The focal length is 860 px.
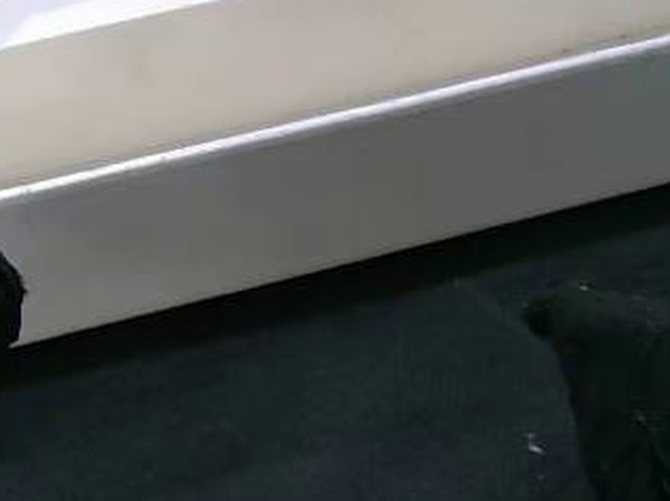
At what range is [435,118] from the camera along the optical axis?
13.9 cm

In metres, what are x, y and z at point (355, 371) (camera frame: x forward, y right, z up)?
(0.146, 0.003, -0.020)

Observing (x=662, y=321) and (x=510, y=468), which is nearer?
(x=662, y=321)

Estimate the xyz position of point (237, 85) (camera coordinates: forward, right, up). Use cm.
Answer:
(17.4, -2.0, 3.4)

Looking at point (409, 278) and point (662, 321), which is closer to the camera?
point (662, 321)

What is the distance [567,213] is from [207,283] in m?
0.07

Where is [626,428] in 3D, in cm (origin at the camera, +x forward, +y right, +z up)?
(8.8, 2.8, -1.7)

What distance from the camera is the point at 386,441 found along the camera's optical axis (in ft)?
0.45

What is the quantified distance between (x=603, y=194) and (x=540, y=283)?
22 millimetres

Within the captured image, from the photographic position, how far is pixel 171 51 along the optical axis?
167 mm

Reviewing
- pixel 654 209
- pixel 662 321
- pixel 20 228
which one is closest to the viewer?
pixel 662 321

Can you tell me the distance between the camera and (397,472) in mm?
134

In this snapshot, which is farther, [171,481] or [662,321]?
[171,481]

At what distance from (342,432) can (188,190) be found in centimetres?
4.5

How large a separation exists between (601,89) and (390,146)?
36 mm

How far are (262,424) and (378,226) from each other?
3.9 centimetres

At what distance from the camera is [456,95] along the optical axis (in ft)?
0.45

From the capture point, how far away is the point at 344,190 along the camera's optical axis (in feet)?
0.47

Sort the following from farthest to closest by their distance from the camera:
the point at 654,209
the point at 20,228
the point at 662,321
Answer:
the point at 654,209 > the point at 20,228 > the point at 662,321

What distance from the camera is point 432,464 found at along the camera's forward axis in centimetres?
13.4

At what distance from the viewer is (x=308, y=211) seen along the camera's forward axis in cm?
14.5

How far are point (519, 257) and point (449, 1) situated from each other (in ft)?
0.18

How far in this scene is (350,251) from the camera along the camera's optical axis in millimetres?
154
